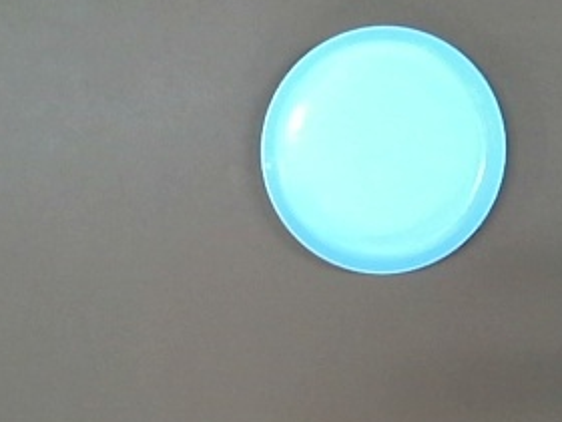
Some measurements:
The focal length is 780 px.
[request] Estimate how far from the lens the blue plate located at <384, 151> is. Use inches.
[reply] About 23.9 in
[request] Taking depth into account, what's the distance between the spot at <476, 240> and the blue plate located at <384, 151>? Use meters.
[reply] About 0.102 m
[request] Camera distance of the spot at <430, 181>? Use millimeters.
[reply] About 604 mm
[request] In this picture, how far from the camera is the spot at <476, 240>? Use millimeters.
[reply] About 611 mm
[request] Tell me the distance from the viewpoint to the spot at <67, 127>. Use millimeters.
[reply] About 636 mm
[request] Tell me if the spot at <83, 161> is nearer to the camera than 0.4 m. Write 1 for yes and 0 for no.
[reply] 0
